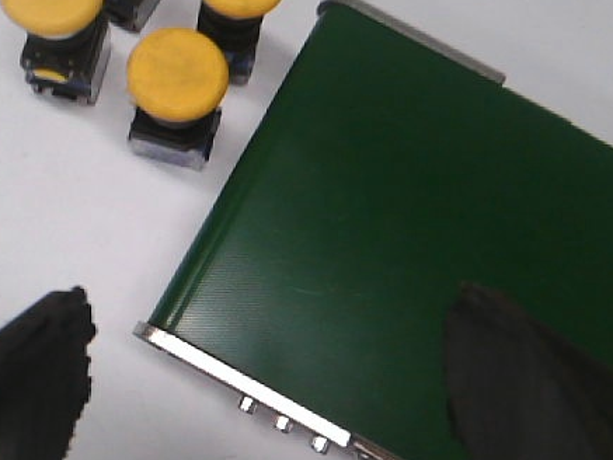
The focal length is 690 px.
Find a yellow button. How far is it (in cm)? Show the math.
Location: (176, 68)
Edge pixels: (128, 75), (227, 75)
Size in the image = 227 - 128 = 99 px
Real size ≈ 3.7 cm
Depth = focal length * real size / size in the image = 690 * 3.7 / 99 = 25.8 cm
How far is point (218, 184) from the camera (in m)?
0.322
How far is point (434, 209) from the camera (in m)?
0.263
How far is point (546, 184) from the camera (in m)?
0.274
